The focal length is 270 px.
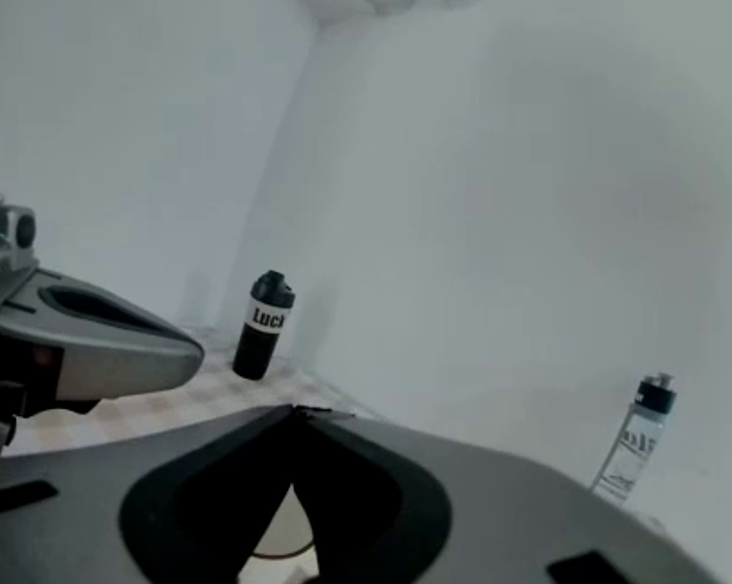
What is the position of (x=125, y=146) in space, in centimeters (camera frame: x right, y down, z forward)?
(-48.4, -30.6, 37.2)

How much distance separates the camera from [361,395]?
0.581 meters

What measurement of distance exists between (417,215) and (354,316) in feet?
0.848

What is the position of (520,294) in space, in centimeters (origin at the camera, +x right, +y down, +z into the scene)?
(29.2, 0.8, 50.8)

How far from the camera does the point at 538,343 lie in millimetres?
488

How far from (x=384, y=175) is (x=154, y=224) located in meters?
0.561

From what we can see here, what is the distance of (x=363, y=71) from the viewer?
0.664 meters

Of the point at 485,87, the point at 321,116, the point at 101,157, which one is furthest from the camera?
the point at 321,116

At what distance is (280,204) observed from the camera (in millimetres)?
707

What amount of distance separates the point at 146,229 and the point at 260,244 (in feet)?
1.019

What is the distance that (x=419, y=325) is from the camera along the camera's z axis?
56.1cm

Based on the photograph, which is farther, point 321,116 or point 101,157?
point 321,116

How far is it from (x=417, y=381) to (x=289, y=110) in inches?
33.50

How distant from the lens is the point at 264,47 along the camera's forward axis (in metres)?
0.582

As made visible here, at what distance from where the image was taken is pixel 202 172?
0.561 m

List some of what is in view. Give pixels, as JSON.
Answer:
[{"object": "cup", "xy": [278, 529]}]

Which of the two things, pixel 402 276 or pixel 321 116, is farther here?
pixel 321 116

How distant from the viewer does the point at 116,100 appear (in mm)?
316
